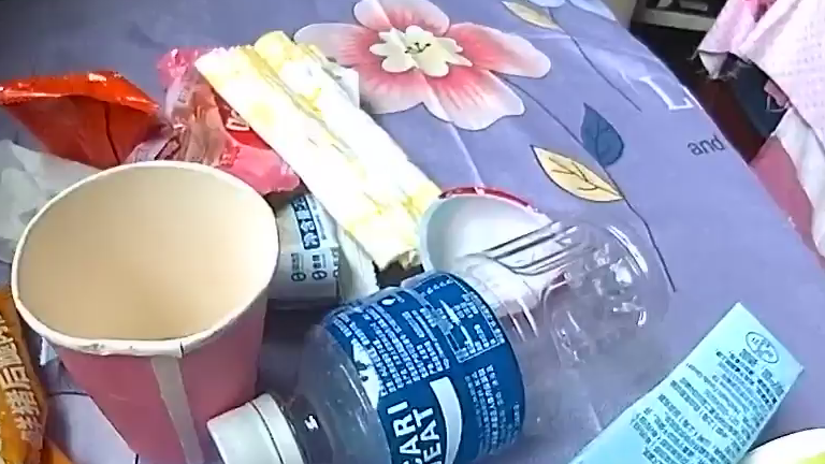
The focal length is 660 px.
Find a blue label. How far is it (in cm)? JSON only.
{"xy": [424, 347], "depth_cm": 18.3}
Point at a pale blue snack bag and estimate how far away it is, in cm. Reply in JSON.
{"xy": [699, 420], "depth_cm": 18.2}
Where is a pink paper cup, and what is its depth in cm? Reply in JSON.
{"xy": [150, 264], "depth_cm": 20.8}
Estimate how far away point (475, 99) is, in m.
0.370
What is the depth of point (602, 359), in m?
0.255
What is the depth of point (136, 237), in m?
0.202
